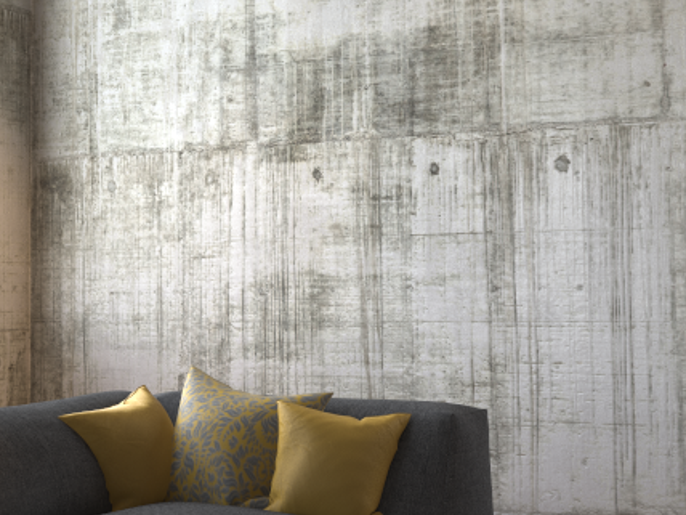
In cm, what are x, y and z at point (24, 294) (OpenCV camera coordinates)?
(-166, 19, 742)

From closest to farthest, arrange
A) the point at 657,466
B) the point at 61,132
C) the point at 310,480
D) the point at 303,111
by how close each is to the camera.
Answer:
the point at 310,480
the point at 657,466
the point at 303,111
the point at 61,132

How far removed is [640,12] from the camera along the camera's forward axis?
19.7 ft

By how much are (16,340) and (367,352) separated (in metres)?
1.97

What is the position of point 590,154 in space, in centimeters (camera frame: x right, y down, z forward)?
(106, -44, 610)

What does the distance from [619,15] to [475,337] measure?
153cm

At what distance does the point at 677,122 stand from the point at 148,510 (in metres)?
3.32

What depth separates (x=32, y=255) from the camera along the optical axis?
293 inches

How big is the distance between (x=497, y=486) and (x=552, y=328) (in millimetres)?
741

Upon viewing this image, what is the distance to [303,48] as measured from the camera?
674 centimetres

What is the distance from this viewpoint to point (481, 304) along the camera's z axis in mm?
6311

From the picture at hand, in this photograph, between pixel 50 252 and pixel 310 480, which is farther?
pixel 50 252

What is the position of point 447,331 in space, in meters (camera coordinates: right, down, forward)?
(0.47, 0.33, 6.38)

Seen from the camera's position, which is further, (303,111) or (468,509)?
(303,111)

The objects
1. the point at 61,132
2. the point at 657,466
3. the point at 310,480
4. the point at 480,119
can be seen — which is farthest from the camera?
the point at 61,132

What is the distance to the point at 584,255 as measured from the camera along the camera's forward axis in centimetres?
610

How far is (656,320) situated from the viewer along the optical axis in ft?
19.5

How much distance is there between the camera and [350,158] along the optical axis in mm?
6621

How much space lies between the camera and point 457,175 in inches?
251

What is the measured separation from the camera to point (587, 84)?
6111mm

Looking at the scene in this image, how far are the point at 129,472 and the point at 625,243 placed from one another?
292cm

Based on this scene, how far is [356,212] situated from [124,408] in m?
2.85

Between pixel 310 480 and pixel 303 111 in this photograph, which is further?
pixel 303 111
